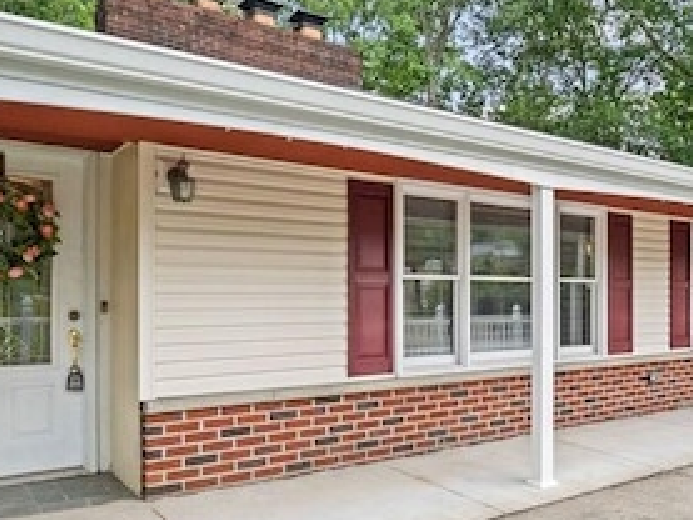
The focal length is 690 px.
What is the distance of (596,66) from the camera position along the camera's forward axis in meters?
16.8

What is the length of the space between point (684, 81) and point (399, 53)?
713 cm

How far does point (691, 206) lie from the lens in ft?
19.6

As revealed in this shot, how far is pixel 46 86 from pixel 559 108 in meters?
15.7

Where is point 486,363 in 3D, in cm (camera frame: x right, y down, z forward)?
(129, 94, 605)

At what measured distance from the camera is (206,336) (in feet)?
15.9

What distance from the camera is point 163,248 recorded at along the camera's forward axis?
476 cm

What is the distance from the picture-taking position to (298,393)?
5.12 metres

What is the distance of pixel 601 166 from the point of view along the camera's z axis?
478cm

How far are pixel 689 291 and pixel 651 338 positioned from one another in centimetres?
93

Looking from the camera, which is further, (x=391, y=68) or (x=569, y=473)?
(x=391, y=68)

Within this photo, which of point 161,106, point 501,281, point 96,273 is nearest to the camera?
point 161,106

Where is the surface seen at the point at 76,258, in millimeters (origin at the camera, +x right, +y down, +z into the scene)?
(-1787, 7, 5236)

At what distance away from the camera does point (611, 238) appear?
22.2ft

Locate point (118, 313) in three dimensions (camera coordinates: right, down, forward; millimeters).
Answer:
(-1472, 377, 5057)

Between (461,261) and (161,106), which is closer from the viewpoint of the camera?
(161,106)

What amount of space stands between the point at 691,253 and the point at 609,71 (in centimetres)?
1057

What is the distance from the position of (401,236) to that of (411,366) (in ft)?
3.55

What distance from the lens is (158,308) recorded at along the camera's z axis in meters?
4.71

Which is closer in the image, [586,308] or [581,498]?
[581,498]

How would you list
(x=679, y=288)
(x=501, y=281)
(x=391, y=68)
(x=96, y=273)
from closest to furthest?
(x=96, y=273), (x=501, y=281), (x=679, y=288), (x=391, y=68)

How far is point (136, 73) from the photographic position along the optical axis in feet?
10.6

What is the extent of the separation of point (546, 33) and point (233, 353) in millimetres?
14392
